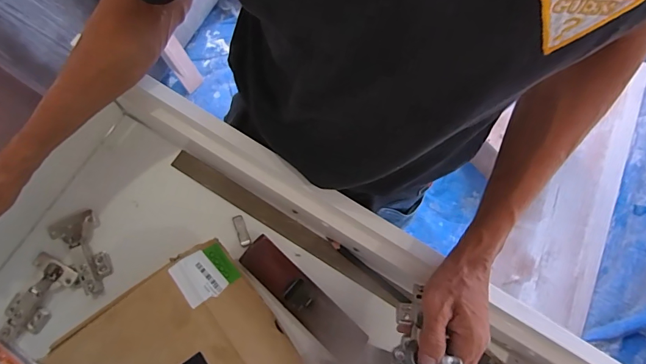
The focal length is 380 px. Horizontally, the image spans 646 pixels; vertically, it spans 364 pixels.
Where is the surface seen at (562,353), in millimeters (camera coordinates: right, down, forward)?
(275, 199, 475)

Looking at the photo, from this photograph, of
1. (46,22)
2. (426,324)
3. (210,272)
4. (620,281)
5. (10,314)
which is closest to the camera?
(426,324)

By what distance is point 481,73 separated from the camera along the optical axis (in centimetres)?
22.4

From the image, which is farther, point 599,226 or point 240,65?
point 599,226

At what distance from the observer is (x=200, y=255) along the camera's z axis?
423mm

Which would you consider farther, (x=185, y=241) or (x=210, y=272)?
(x=185, y=241)

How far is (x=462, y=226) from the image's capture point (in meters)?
1.46

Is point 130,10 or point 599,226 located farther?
point 599,226

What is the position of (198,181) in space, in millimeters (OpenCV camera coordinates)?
(-186, -1, 548)

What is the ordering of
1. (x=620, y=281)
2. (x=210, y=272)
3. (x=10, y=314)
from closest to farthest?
(x=210, y=272) → (x=10, y=314) → (x=620, y=281)

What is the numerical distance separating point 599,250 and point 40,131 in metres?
1.75

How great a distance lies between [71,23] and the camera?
100.2 cm

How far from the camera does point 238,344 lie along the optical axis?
0.40 m

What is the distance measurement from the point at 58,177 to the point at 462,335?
0.54m

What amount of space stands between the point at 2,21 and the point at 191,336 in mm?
1023

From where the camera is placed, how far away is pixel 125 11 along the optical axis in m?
0.38

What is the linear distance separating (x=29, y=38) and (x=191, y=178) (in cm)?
82.2

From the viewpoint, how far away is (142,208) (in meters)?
0.53

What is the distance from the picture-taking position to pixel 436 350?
0.37 m

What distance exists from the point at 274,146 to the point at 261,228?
155mm

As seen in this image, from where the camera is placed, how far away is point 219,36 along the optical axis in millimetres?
1492

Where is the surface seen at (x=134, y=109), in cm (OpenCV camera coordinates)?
(-28.7, -11.0, 55.1)

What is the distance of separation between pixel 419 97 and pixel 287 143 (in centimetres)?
17.9
